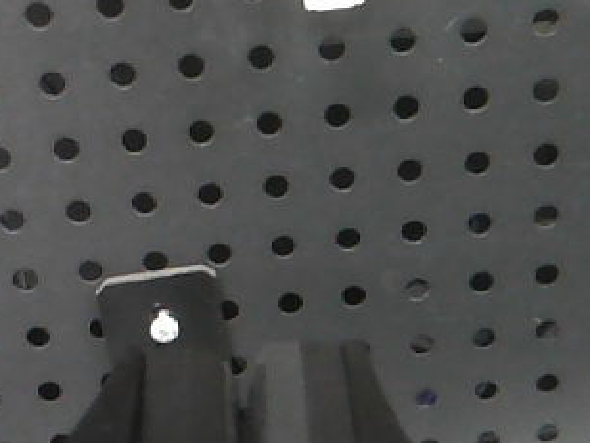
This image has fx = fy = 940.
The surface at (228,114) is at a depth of 8.3 inches.
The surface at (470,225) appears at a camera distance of 9.0 inches.
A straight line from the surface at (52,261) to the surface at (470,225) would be 3.9 inches long.
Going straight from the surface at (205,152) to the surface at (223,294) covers 1.5 inches.
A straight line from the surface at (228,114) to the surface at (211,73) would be 0.4 inches long.
